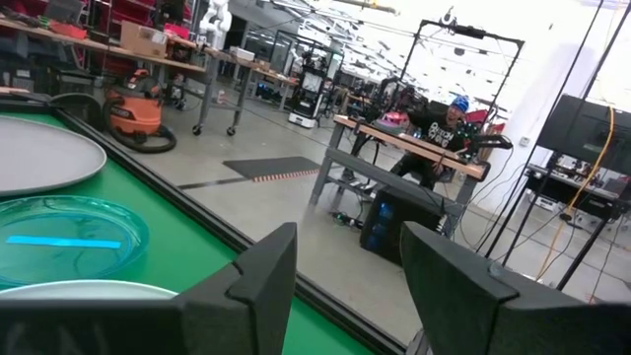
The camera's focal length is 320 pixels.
[request] Between pixel 313,113 and pixel 69,164, which is further from where the shot was taken?
[reply] Pixel 313,113
[request] depth of pixel 543,262
Give it in meters.
[reply] 3.02 m
[request] Determine whether pixel 368,149 is positioned at a distance of less than 5 m from the camera. Write 1 for yes and 0 for no.
[reply] 1
[request] Pixel 547,247 nearer to the lens than pixel 38,295? Write 1 for yes and 0 for no.
[reply] 0
[request] Say the depth of pixel 163,137. Give it in meters.
[reply] 3.12 m
[request] What's the 3D distance pixel 38,295 to pixel 368,149? Give it in meters.
[reply] 3.09 m
